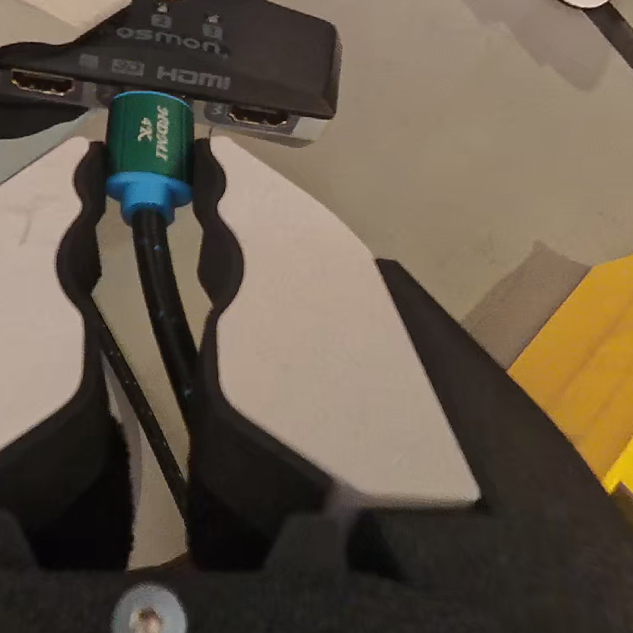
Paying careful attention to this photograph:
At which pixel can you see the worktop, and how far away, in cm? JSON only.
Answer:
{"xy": [414, 102], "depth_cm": 34.7}

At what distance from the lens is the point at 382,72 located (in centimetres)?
34.0

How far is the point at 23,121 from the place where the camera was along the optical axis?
13.3 cm

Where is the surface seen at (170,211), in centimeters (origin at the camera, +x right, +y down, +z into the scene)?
(-3.1, -2.3, 12.6)

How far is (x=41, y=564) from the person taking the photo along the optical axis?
0.241 meters

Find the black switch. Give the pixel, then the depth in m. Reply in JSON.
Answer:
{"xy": [216, 39], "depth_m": 0.141}

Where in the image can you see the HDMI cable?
[169, 307]

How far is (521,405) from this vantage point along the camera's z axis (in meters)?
0.084

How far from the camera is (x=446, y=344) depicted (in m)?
0.089

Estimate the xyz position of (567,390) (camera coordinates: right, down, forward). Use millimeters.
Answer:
(95, 24, 297)

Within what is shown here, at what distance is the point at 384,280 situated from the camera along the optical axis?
0.317ft

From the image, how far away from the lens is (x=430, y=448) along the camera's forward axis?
0.076 metres

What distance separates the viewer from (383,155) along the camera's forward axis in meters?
0.335
